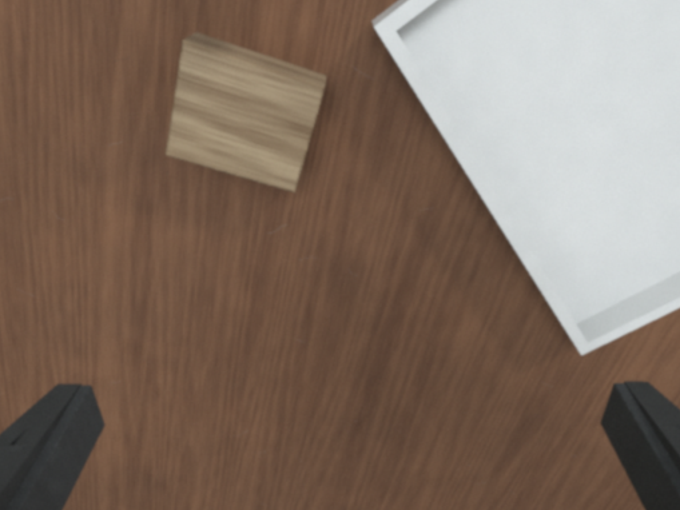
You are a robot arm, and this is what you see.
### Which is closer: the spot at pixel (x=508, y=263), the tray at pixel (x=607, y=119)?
That's the tray at pixel (x=607, y=119).

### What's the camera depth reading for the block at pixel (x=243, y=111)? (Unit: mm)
Close to 236 mm.

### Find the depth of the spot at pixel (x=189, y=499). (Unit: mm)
The camera is 402 mm from the spot at pixel (x=189, y=499).

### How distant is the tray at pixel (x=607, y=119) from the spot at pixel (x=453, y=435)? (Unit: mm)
Approximately 224 mm.

